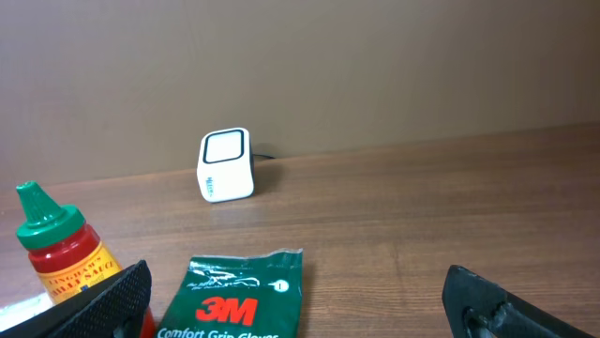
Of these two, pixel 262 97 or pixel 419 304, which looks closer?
pixel 419 304

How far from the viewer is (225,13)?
52.5 cm

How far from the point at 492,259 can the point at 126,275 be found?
35.5cm

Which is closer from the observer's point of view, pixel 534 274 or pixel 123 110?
pixel 534 274

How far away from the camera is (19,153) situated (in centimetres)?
68.3

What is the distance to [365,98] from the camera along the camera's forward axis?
57.9cm

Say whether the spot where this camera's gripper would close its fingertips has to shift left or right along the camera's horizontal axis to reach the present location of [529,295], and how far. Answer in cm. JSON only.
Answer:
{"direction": "right", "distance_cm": 21.3}

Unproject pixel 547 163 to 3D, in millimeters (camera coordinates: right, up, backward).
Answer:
(390, 6, -470)

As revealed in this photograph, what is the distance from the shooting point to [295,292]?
308 millimetres

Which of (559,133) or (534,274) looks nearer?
(534,274)

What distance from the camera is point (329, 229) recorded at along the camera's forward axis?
40.9 centimetres

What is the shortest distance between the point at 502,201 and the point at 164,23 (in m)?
0.61

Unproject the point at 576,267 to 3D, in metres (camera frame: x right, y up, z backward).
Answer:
(0.275, -0.098, -0.297)

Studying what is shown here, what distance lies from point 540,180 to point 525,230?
13.2 centimetres

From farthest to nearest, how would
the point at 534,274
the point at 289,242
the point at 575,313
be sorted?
the point at 289,242
the point at 534,274
the point at 575,313

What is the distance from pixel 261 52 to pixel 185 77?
6.16 inches

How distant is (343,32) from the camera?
0.53 m

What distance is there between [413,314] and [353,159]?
13.52 inches

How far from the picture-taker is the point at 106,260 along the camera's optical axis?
0.810 feet

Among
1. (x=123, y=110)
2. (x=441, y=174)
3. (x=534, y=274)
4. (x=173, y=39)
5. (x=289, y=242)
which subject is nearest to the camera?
(x=534, y=274)

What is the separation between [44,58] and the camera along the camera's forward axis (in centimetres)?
58.0

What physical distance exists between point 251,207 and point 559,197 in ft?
1.41

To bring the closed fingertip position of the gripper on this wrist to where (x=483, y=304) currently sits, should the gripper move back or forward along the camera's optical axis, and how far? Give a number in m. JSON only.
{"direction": "back", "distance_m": 0.020}

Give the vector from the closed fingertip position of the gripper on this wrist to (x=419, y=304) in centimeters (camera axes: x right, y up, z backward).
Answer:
(11.6, -9.4, -19.1)

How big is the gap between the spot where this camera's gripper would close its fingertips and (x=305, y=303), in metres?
0.24

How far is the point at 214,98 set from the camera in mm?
596

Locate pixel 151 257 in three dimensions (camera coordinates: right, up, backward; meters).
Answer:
(-0.199, -0.123, -0.413)
